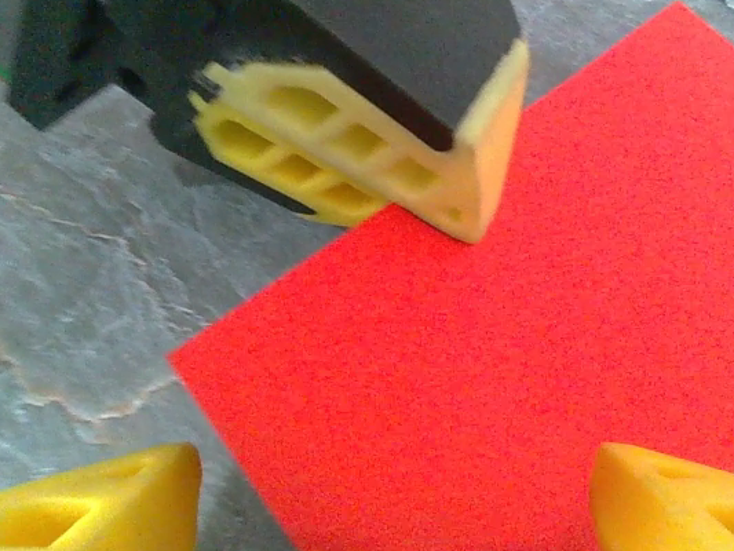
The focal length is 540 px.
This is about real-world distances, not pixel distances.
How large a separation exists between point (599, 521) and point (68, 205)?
0.479 feet

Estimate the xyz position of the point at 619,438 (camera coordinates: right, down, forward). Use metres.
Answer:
(0.054, 0.035, 0.112)

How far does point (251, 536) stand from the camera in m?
0.12

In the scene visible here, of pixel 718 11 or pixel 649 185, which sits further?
pixel 718 11

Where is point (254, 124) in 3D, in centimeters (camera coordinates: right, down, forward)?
(-2.0, -2.6, 9.4)

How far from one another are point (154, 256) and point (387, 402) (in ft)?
0.25

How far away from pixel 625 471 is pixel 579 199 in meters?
0.07

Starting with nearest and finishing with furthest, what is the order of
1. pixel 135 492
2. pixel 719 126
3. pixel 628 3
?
pixel 135 492, pixel 719 126, pixel 628 3

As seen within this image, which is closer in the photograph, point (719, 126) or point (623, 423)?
point (623, 423)

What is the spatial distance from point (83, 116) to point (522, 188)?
127 millimetres

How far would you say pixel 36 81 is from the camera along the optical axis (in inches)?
3.95

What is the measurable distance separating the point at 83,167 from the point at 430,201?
0.10 meters

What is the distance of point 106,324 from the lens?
0.14 metres

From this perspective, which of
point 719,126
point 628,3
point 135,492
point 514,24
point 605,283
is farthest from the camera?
point 628,3

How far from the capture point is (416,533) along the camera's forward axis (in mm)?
100

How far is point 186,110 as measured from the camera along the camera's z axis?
9.6cm

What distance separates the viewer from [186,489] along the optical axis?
0.293ft

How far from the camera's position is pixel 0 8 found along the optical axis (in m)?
0.09

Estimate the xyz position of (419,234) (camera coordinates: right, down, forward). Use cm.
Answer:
(1.2, -0.9, 12.0)

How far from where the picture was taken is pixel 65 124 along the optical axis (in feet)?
0.52

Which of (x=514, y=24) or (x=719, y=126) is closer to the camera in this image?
(x=514, y=24)

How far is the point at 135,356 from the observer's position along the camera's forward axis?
0.13 m
